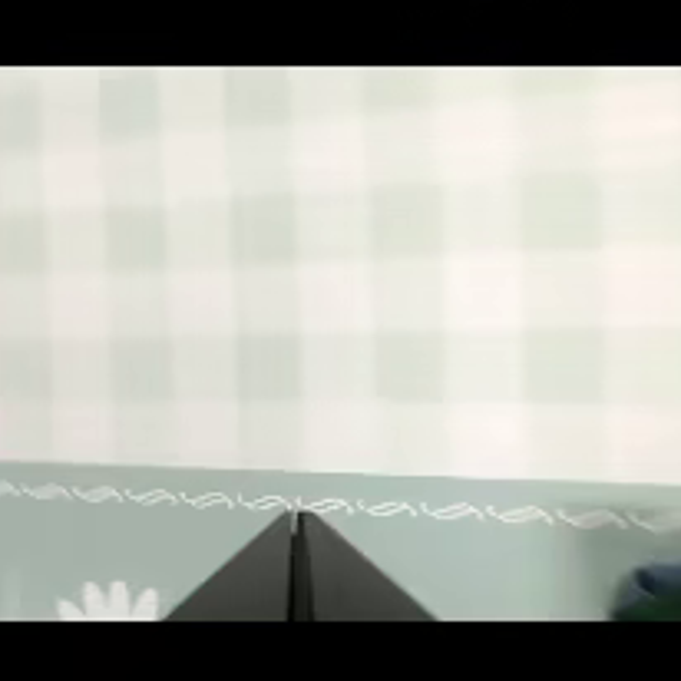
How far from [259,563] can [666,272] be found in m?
0.330

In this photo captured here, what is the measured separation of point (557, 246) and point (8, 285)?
1.127 ft

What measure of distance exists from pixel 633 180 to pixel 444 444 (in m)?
0.172

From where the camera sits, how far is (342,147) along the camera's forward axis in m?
0.445

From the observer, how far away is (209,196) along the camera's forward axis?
462 millimetres

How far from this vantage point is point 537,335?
42.6cm

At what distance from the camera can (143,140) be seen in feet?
1.537

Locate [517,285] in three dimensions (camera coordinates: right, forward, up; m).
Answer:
(0.097, 0.429, 0.030)

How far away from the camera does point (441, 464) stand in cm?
43.5

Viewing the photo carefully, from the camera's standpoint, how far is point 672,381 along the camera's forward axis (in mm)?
412

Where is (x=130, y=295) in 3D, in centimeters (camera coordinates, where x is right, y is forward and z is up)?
(-13.3, 47.6, 2.9)

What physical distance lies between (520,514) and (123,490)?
24.4cm

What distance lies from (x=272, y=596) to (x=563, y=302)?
0.323 meters

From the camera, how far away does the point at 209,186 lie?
0.462 m

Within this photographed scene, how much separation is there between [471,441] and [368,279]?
0.110 meters

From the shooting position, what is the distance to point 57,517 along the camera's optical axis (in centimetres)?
48.4

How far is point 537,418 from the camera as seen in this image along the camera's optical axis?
42.5 centimetres

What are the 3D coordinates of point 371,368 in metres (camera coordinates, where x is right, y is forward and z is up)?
(0.018, 0.444, -0.017)
